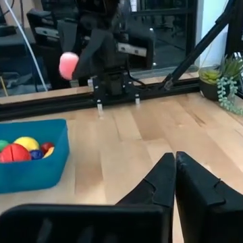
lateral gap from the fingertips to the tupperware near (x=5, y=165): Left by 230 mm.
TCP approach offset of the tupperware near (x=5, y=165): 180 mm.
